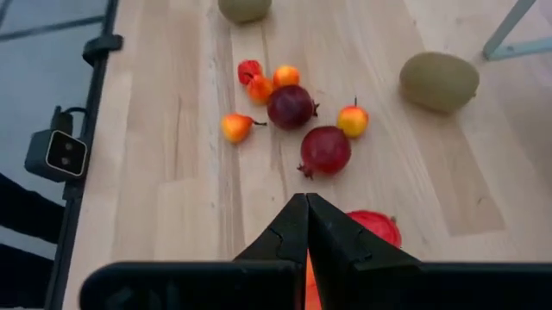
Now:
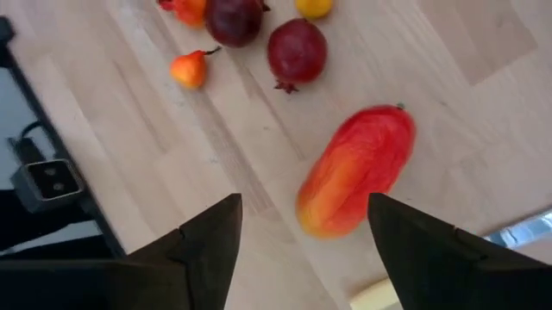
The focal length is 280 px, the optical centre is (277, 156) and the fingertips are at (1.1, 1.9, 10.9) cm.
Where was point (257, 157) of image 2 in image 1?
[253, 219]
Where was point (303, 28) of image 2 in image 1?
[338, 135]
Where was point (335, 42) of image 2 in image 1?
[355, 159]
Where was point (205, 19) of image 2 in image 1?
[267, 100]
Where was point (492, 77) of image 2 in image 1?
[468, 237]
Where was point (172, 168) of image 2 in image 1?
[172, 196]
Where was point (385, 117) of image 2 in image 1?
[381, 222]
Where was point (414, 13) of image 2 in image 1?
[420, 166]
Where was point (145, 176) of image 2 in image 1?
[144, 191]
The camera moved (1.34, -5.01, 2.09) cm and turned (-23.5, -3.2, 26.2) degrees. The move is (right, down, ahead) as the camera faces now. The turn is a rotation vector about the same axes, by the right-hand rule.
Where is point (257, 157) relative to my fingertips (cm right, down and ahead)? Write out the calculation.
In image 1: (253, 219)
Lens distortion: small
Corrected for the turn = (253, 219) rotated by (23.5, 3.2, -26.2) degrees = (272, 107)
Disparity in y = 107 - 157 = -50 px
Pixels from centre = 107 - 156 = -49 px
Depth = (focal length * move down - pixels from centre * move ahead) / disparity = (280 * (-5.01) - (-49) * 2.09) / (-50) = (-1402.8 - (-102.41)) / (-50) = -1300.39 / (-50) = 26.0 cm
Right of the camera = (x - centre x) * depth / focal length = (257 - 277) * 26.0 / 280 = -1.9 cm
Down from the camera = (y - centre y) * depth / focal length = (157 - 156) * 26.0 / 280 = 0.1 cm
Offset = (right, down, depth) - fingertips = (-1.9, 0.1, 26.0) - (1.1, 1.9, 10.9) = (-3.0, -1.8, 15.1) cm
If I closed now, would that point be between the fingertips? no
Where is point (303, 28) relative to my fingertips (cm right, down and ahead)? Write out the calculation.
In image 1: (338, 135)
Lens distortion: small
Corrected for the turn = (338, 135) rotated by (23.5, 3.2, -26.2) degrees = (317, -23)
Disparity in y = -23 - 28 = -51 px
Pixels from centre = -23 - 156 = -179 px
Depth = (focal length * move down - pixels from centre * move ahead) / disparity = (280 * (-5.01) - (-179) * 2.09) / (-51) = (-1402.8 - (-374.11)) / (-51) = -1028.69 / (-51) = 20.2 cm
Right of the camera = (x - centre x) * depth / focal length = (303 - 277) * 20.2 / 280 = 1.9 cm
Down from the camera = (y - centre y) * depth / focal length = (28 - 156) * 20.2 / 280 = -9.2 cm
Offset = (right, down, depth) - fingertips = (1.9, -9.2, 20.2) - (1.1, 1.9, 10.9) = (0.8, -11.1, 9.3) cm
If I closed now, would that point be between the fingertips? no
